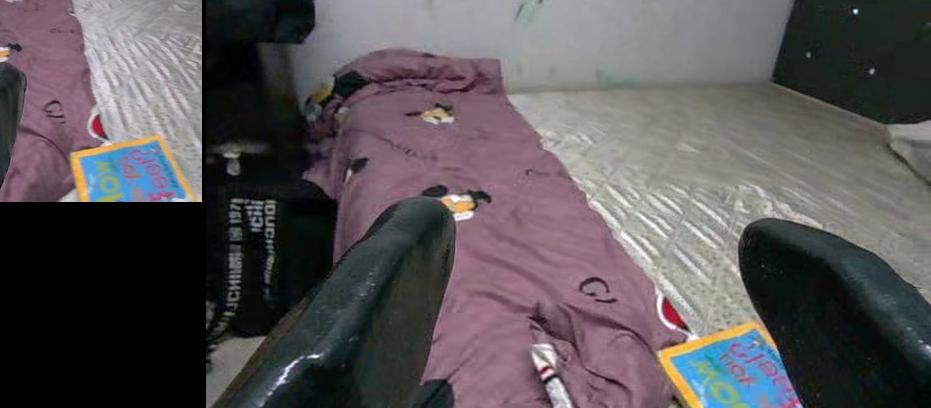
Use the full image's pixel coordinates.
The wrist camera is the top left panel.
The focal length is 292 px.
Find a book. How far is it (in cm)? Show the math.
Location: (134, 185)
Endpoints: (80, 200), (182, 175)
Span in the image = √((182 - 80)² + (200 - 175)²) = 105 px
Physical span ≈ 18.4 cm
Depth = focal length · physical span / span in the image = 292 · 18.4 / 105 = 51.2 cm
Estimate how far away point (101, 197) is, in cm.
47.7
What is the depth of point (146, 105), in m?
0.676
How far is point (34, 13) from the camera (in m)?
1.104
